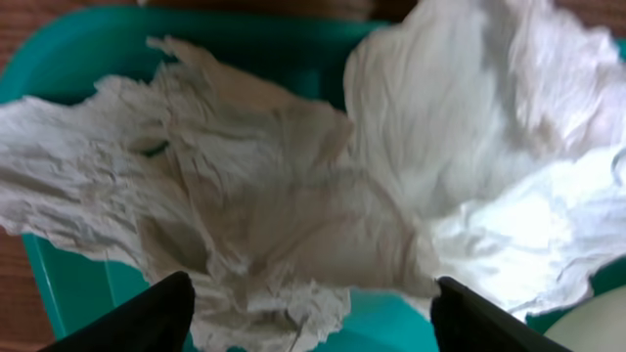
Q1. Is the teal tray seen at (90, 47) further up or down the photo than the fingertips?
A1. In the photo, the teal tray seen at (90, 47) appears further up.

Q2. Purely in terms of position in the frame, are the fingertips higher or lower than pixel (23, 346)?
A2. In the frame, the fingertips appear higher than pixel (23, 346).

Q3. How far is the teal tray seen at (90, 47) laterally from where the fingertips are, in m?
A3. It's 0.059 meters left.

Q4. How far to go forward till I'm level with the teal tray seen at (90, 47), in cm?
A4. It's 2.1 centimeters.

